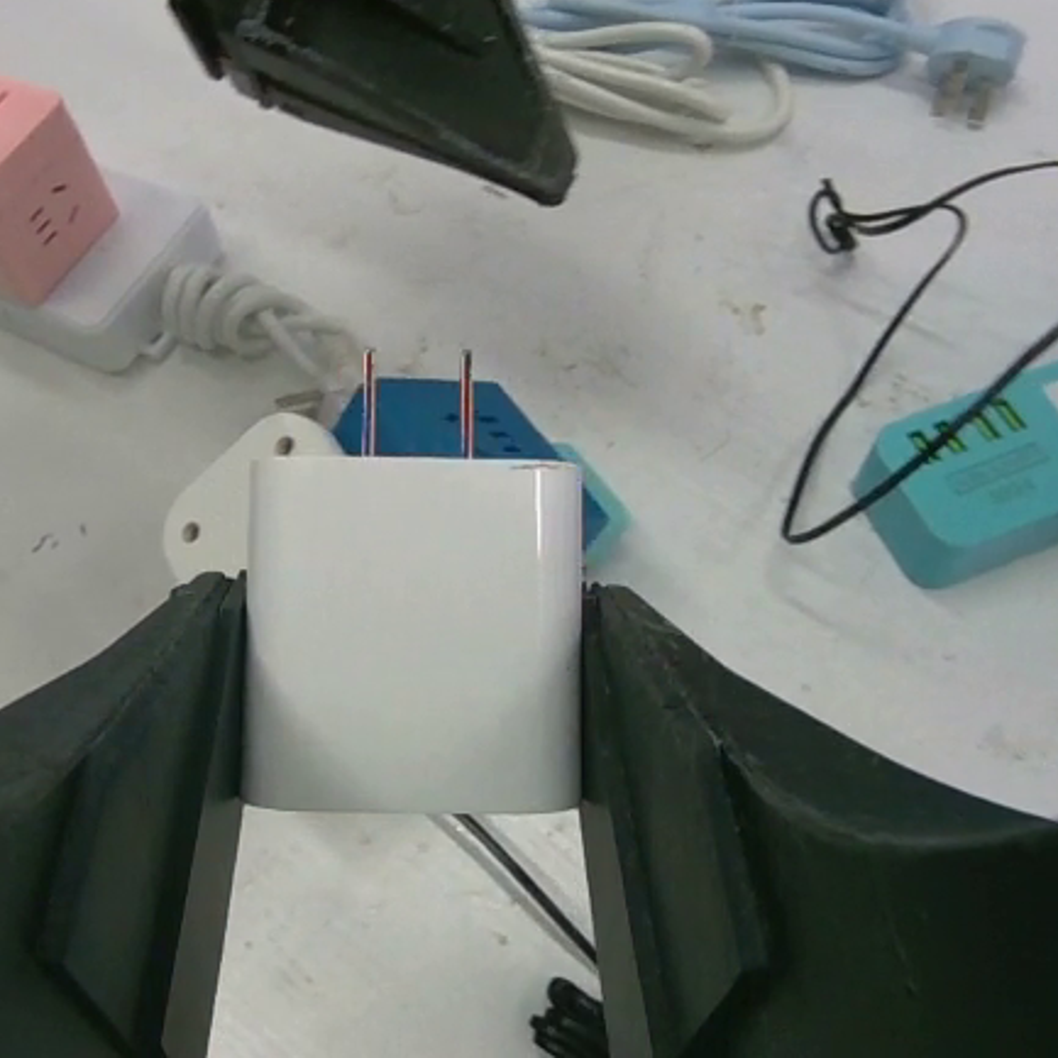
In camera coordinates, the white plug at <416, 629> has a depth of 123 millimetres.
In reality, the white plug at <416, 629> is 39 millimetres wide.
